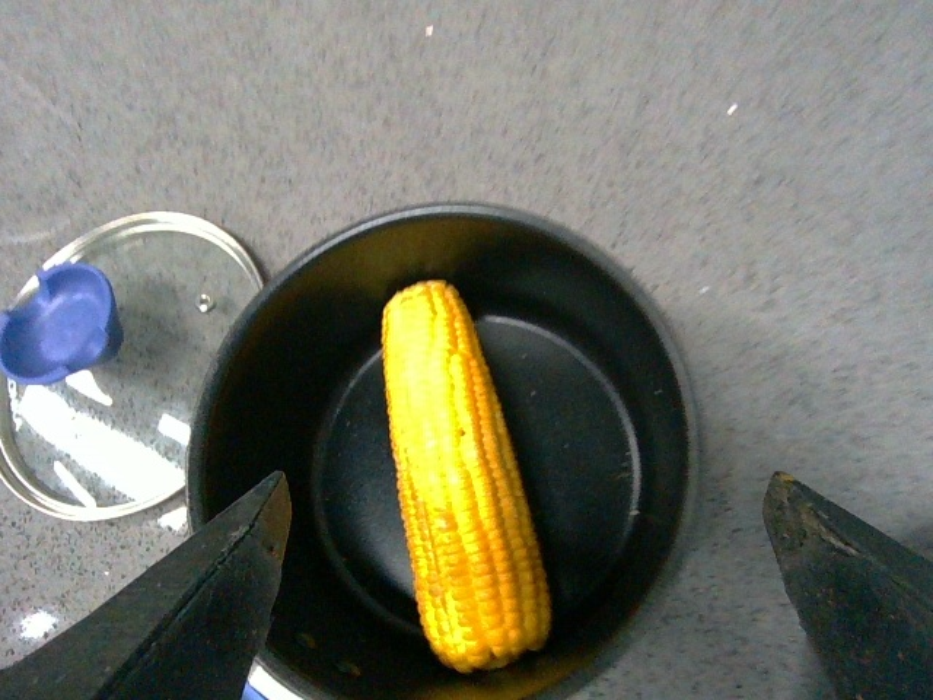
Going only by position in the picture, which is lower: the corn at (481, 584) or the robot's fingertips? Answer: the corn at (481, 584)
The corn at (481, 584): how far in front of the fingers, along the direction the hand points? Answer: 6.4cm
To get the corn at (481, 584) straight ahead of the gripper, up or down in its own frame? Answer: down
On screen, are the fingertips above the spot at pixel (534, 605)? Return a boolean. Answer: true
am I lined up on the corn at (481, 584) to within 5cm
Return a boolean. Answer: false
